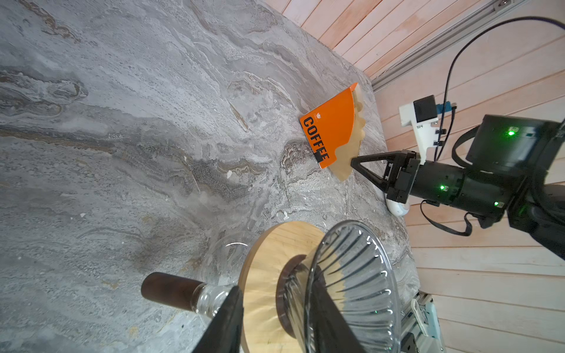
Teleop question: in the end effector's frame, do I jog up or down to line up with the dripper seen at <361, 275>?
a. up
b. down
b.

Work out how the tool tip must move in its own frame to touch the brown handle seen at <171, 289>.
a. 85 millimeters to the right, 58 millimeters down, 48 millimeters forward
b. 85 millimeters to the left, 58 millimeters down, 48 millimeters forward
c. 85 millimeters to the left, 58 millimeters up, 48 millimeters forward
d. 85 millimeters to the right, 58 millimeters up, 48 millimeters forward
b.

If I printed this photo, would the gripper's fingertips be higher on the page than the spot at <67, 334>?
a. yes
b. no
a.

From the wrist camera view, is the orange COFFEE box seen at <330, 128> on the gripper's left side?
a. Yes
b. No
b.

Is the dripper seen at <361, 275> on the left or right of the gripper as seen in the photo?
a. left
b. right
b.

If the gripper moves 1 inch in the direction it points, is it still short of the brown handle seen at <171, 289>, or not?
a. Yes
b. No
a.

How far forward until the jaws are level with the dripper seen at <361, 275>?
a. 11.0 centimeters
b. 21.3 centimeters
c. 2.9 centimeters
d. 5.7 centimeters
d.

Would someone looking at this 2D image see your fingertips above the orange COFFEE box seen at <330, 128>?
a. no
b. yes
a.

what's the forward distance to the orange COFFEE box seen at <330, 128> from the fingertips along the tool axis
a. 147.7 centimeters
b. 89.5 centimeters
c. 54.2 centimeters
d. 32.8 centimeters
d.

